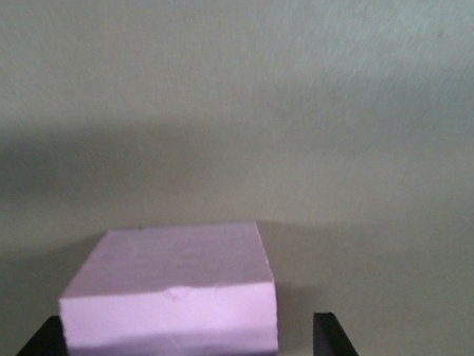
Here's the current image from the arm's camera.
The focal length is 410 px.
> For pointing straight at the pink block near (x=172, y=276), is the needed shift up or down in the camera frame?
Up.
